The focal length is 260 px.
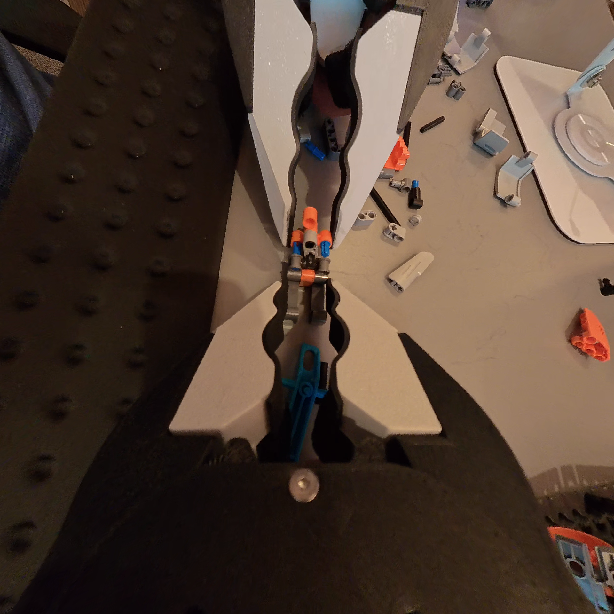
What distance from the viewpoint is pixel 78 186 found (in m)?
0.128

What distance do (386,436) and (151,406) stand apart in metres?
0.061

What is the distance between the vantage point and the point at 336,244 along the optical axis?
6.06 inches

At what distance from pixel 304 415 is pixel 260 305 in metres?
0.066

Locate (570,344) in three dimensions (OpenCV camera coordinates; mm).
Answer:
(210, 30, 205)

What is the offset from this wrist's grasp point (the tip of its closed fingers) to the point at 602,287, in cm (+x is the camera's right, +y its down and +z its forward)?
(26.1, -0.3, 7.6)

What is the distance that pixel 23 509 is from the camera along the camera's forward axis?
0.310 feet

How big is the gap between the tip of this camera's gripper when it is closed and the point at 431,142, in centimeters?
18.6

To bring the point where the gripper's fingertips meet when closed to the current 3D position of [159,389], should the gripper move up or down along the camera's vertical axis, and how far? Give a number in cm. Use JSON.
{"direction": "down", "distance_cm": 3.8}

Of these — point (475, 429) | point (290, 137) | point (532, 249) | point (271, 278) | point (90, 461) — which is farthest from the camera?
point (532, 249)

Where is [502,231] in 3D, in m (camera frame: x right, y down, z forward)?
(0.167, -0.065, 0.220)

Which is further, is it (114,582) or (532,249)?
(532,249)

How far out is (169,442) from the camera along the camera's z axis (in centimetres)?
6.0

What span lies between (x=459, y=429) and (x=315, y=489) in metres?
0.039

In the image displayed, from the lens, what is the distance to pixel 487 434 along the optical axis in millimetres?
62

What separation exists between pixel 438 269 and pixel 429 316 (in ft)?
0.128

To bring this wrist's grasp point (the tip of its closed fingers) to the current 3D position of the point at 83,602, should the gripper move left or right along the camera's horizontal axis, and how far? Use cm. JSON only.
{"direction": "left", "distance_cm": 3.2}

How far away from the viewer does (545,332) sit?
0.663ft

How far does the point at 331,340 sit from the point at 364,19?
0.149 metres

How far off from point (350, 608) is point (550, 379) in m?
0.234

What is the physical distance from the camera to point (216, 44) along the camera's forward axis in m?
0.171

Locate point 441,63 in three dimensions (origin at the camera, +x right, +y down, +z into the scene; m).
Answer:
(0.135, -0.245, 0.259)

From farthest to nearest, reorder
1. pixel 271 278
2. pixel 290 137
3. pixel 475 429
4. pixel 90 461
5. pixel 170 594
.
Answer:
pixel 271 278
pixel 290 137
pixel 90 461
pixel 475 429
pixel 170 594

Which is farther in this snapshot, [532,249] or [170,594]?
[532,249]

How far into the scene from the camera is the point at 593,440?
7.35 inches

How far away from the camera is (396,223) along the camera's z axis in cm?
19.0

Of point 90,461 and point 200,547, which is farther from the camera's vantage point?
point 90,461
